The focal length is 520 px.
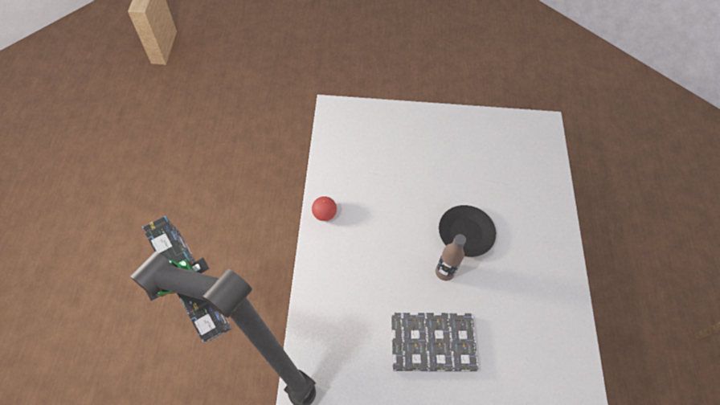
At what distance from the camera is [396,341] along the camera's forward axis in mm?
1441

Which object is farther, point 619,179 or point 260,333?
point 619,179

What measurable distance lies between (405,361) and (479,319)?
256mm

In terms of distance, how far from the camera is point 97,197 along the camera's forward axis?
7.940 ft

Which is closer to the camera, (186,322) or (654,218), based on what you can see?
(186,322)

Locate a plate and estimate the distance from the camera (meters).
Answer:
(469, 227), 1.643 meters

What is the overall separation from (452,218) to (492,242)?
14.5cm

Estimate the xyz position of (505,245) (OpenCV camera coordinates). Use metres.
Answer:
(0.453, 0.134, 1.620)

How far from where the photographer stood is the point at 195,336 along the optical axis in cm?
212.3

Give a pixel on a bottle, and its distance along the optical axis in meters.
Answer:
[451,259], 1.428 meters

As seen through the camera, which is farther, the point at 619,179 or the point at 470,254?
the point at 619,179

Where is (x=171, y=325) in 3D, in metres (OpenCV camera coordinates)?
(-0.777, 0.509, 2.141)

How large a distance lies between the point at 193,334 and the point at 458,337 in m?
1.183

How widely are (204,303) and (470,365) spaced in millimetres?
737

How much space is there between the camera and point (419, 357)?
1.422 m

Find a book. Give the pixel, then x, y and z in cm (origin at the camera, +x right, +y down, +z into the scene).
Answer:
(433,341), at (20.5, 38.8, 144.5)

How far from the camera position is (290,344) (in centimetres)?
145.0

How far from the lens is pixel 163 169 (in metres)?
2.504

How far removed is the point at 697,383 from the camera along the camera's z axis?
2096mm

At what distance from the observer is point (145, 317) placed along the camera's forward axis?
84.84 inches
